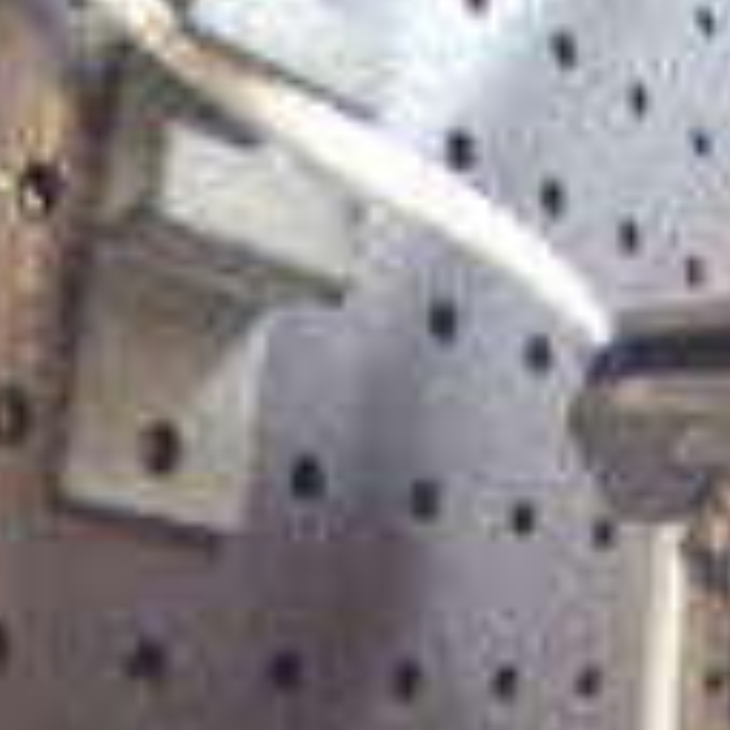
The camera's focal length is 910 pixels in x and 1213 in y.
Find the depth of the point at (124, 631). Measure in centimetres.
13

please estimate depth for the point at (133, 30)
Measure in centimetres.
12

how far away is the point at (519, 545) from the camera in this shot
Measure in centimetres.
17

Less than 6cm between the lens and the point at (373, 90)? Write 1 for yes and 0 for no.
0

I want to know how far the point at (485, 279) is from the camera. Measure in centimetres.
17

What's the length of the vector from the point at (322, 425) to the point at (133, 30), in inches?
2

